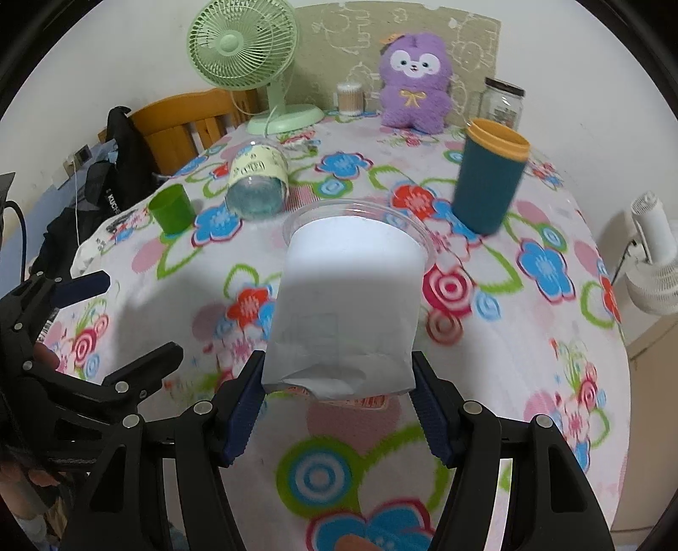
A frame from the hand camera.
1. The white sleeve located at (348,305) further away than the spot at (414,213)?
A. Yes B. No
B. No
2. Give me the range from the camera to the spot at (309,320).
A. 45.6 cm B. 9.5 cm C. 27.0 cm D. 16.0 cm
B. 9.5 cm
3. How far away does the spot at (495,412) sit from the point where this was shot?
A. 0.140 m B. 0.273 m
A. 0.140 m
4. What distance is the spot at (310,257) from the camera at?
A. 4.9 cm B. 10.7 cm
B. 10.7 cm
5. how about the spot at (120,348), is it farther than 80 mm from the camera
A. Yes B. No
A. Yes
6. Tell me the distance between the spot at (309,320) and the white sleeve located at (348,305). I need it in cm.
1.5 cm.
